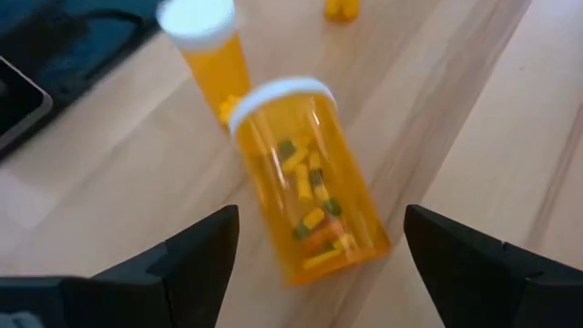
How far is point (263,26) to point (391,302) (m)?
about 0.168 metres
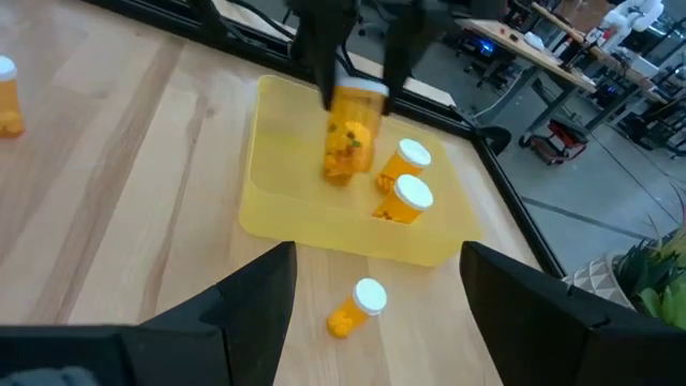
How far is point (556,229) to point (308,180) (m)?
about 2.579 metres
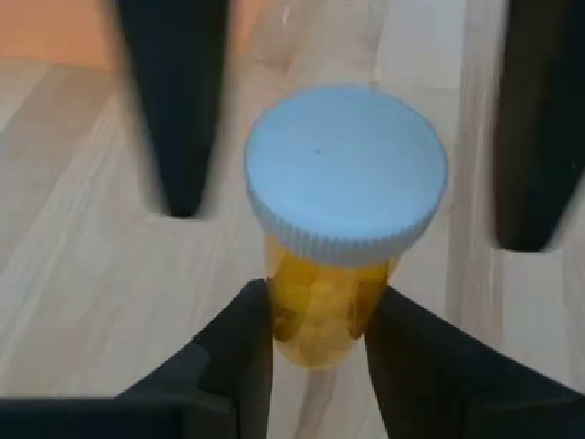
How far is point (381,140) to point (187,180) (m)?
about 0.027 metres
